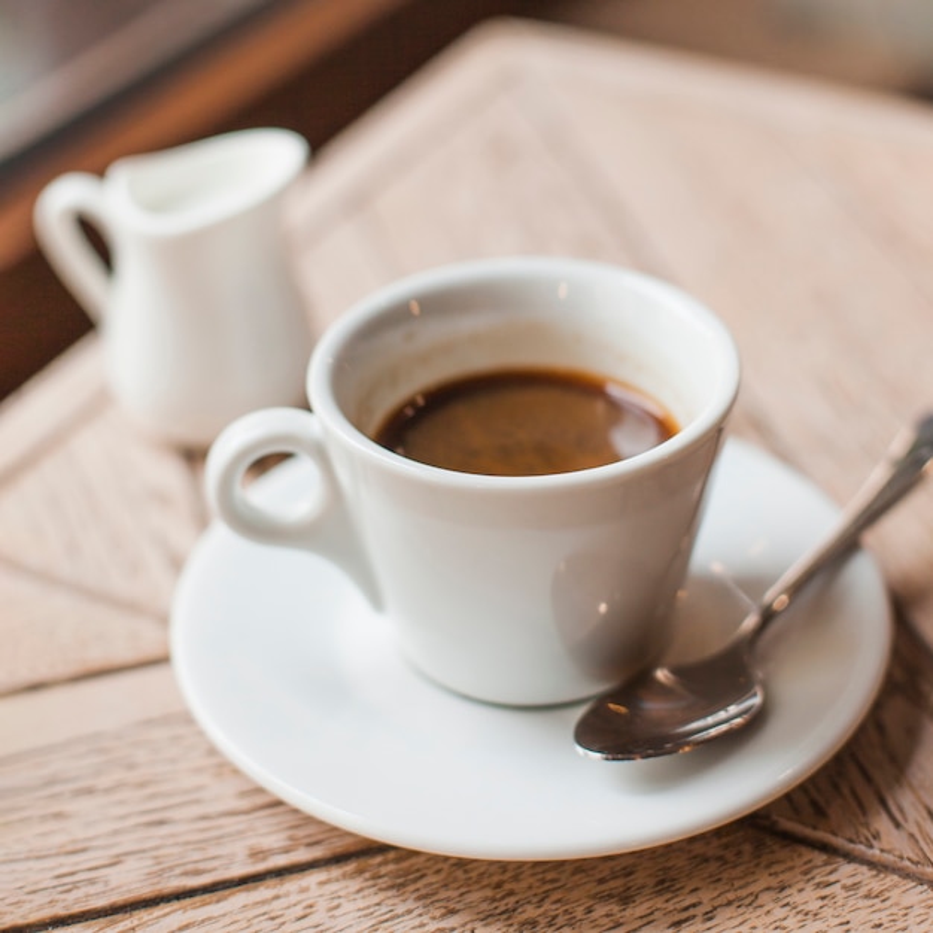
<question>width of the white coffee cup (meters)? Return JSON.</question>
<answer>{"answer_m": 0.087}</answer>
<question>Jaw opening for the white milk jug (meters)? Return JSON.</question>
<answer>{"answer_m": 0.074}</answer>
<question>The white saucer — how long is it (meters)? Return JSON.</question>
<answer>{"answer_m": 0.134}</answer>
